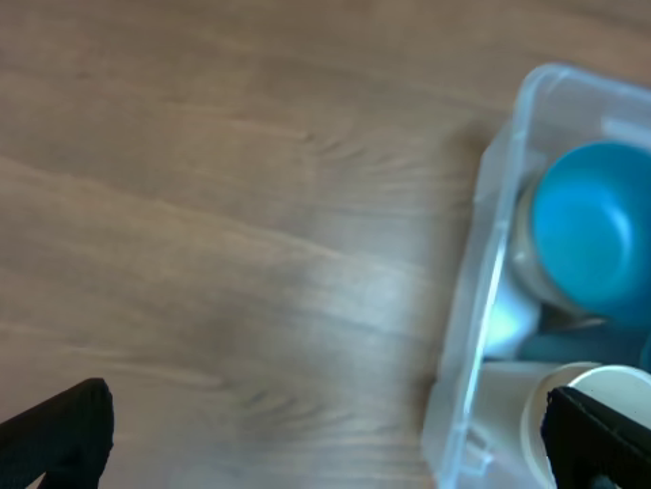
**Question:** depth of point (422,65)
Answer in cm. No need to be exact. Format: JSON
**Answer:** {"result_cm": 52}

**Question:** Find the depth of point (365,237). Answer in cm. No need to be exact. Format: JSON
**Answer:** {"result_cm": 48}

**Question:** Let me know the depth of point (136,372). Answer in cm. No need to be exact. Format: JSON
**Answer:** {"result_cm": 45}

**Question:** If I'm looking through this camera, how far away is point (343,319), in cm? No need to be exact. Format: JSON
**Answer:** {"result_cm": 47}

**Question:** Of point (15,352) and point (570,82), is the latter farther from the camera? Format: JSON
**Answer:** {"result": false}

